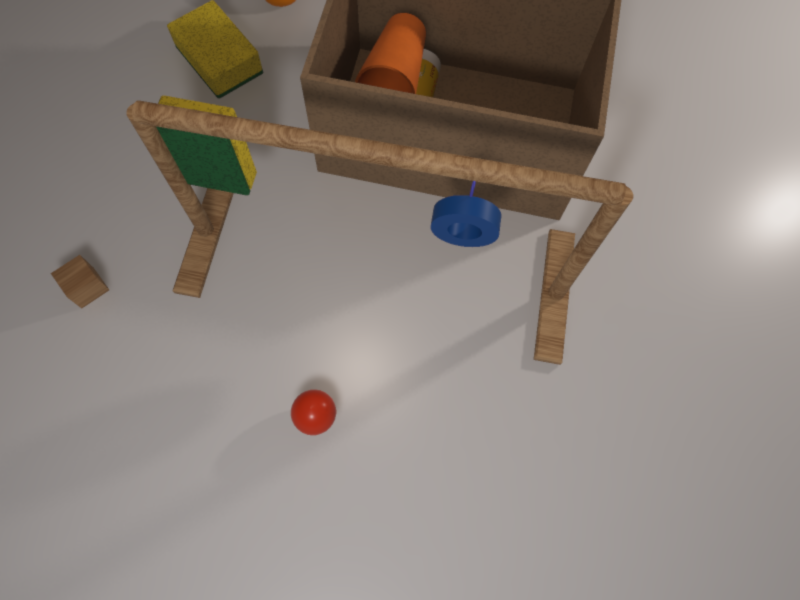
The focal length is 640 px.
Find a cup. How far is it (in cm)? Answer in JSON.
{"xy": [396, 55], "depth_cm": 70.5}
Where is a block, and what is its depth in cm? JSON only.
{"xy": [80, 281], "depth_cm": 69.5}
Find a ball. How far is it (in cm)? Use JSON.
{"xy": [313, 412], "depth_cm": 63.9}
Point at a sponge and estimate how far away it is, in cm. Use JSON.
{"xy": [209, 153], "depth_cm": 58.4}
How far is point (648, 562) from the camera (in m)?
0.638
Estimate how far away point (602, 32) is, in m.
0.710
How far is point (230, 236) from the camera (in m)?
0.757
